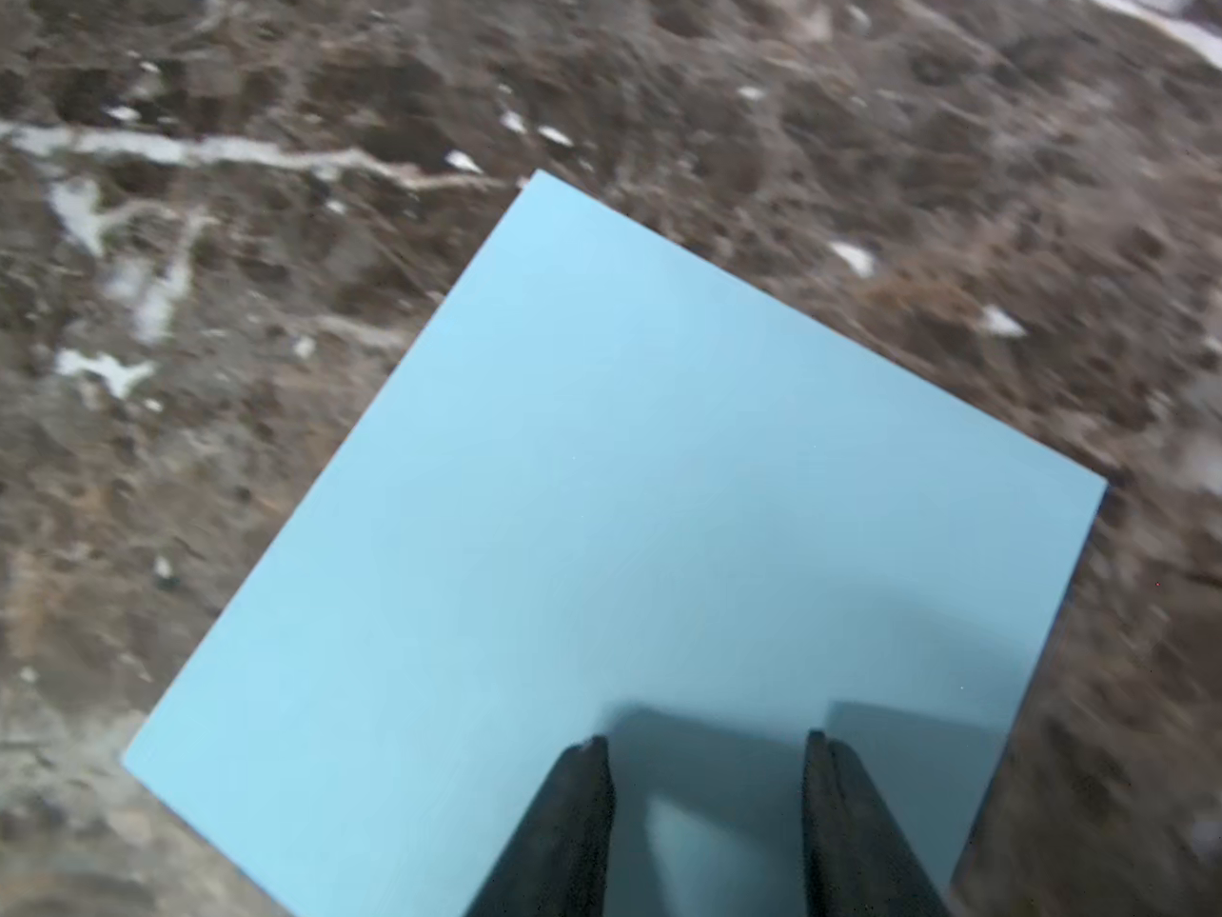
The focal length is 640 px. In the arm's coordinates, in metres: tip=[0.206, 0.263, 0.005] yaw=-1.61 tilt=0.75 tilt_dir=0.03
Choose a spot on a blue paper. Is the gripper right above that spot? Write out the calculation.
Blue paper: pixel (651, 524)
Where the gripper would land: (702, 760)
Error right in the image: about -0.009 m
Error up in the image: about 0.035 m
Image right, in the arm's axes = (cos(yaw), sin(yaw)) = (cos(-1.61), sin(-1.61)) = (-0.039, -0.999)
Image up, in the arm's axes = (-sin(yaw), cos(yaw)) = (0.999, -0.039)
Move = error right * image right + error up * image up = -0.009 * (-0.039, -0.999) + 0.035 * (0.999, -0.039) = (0.035, 0.008) m
New position = tip + move = (0.206, 0.263) + (0.035, 0.008) = (0.241, 0.271) m
Length of the move = sqrt(0.035^2 + 0.008^2) = 0.036 m
Lined up (within 0.02 m)? 0.036 >= 0.02, so no
